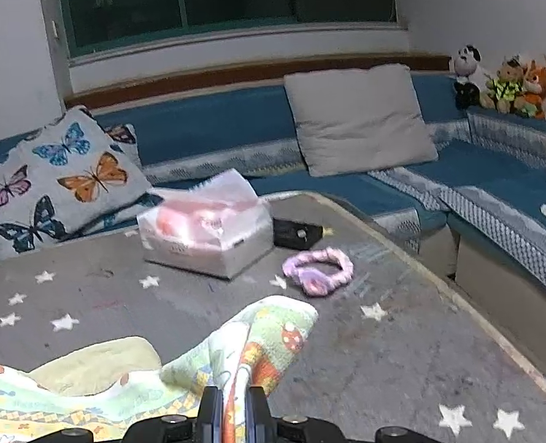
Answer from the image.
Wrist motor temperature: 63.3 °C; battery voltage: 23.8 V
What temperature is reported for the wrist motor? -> The wrist motor temperature is reported as 63.3 °C.
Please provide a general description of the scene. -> The photo shows a seating area with a blue sofa running along the walls beneath a window, with cushions and stuffed toys placed on it. In front of it is a grey surface decorated with white stars, holding a package of tissues, a small black object, a pink and purple ring-shaped item and a colourful patterned cloth. Dark gripper parts are visible along the bottom edge.
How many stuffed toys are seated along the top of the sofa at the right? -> Three stuffed toys
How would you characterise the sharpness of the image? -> The image is somewhat soft, with fine details slightly blurred.
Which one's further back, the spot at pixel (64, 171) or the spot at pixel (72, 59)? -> spot at pixel (72, 59)
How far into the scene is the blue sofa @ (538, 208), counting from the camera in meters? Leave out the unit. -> 1.30
